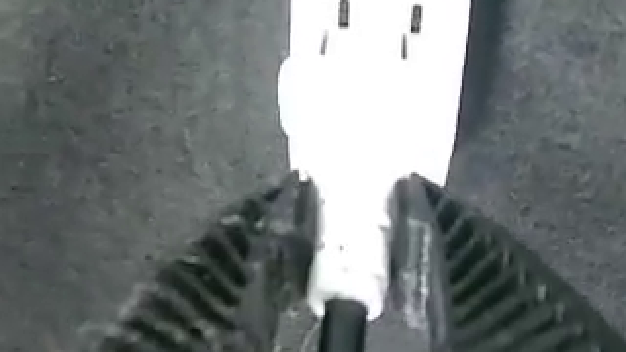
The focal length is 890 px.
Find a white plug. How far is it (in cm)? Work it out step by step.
Location: (382, 2)
Opposite edges: (280, 114), (455, 135)
Apparent span = sqrt((455 - 280)^2 + (135 - 114)^2) = 176 px
Physical span: about 2.9 cm
Depth = focal length * physical span / apparent span = 890 * 2.9 / 176 = 14.7 cm
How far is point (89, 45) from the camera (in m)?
0.171
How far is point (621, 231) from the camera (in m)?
0.189
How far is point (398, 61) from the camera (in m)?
0.147
